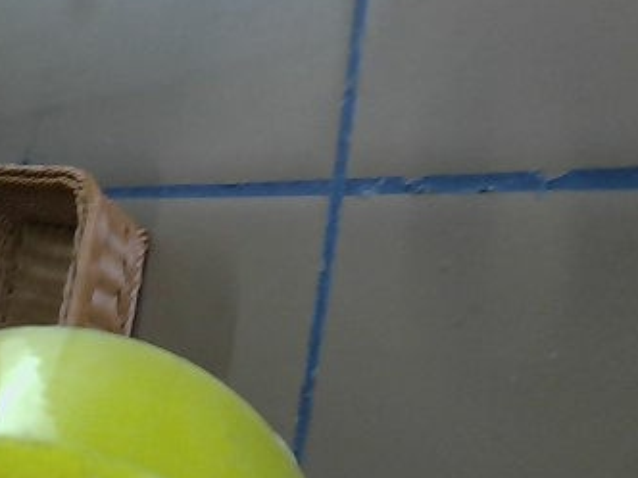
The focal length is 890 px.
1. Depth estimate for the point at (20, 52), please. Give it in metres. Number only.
0.845
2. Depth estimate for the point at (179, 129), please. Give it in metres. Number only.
0.622
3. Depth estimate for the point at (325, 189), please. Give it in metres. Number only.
0.507
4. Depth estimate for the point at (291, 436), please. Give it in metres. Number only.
0.489
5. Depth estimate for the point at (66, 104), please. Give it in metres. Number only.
0.756
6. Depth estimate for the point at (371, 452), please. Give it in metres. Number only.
0.448
